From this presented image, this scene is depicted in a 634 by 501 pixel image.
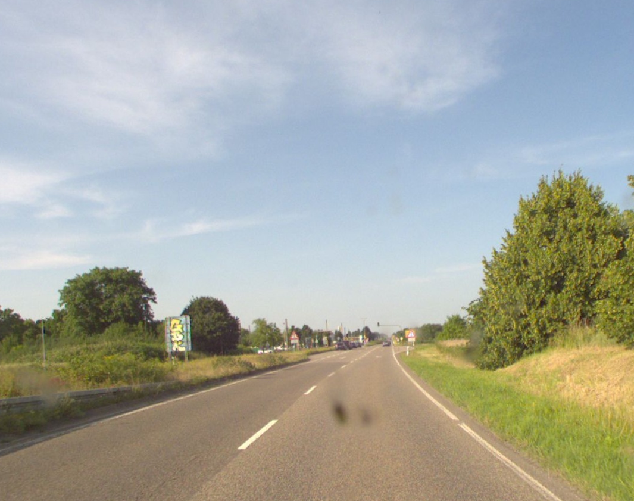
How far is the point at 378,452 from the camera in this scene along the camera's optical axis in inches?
297

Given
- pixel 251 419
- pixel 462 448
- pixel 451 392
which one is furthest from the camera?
pixel 451 392

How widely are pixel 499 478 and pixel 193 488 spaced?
3.26 m

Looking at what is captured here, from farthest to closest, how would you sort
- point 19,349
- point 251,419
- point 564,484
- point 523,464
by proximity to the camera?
1. point 19,349
2. point 251,419
3. point 523,464
4. point 564,484

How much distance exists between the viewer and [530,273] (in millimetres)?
25080

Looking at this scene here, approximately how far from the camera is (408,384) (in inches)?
752

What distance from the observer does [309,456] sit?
7403mm

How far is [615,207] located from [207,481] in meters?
24.4

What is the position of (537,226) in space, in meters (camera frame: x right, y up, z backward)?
(9.86, 1.02, -25.44)

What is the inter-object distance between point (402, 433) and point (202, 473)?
12.5 feet

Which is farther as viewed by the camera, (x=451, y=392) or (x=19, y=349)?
(x=19, y=349)

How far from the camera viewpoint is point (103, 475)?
6.58m

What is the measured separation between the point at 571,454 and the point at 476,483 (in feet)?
4.43

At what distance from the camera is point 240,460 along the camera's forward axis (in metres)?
7.21

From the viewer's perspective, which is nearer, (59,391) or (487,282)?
(59,391)

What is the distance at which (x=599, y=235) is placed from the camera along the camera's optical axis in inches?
954

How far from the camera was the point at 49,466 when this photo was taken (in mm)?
7252

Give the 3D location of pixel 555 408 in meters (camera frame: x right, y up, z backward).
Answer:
(4.38, -2.84, -9.96)

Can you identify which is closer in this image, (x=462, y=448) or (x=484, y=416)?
(x=462, y=448)

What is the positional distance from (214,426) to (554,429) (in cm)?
591

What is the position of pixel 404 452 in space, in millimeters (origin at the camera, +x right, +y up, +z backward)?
(1200, -2697, -7452)

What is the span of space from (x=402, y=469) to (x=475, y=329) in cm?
2262

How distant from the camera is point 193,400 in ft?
51.6
